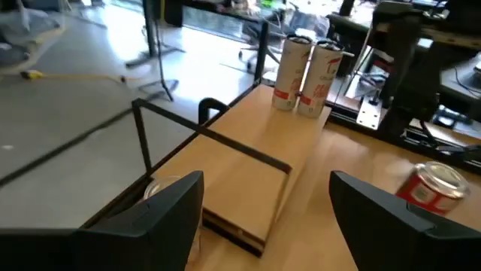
- the white can @ (297,44) distance from viewpoint (cm): 48
- Cam-frame end effector up/down to face the red Coca-Cola can @ (434,188): down
- the red Coca-Cola can @ (434,188) forward separation from the jaw tips along the approach axis (cm): 18
- the white can @ (297,44) vertical alignment error from the tool axis, hand camera (cm; positive means up): 6
- the white can @ (297,44) L-R distance from jaws (cm; positive means right): 10
- the red Coca-Cola can @ (434,188) horizontal offset from tool tip (cm; count right as positive): 24
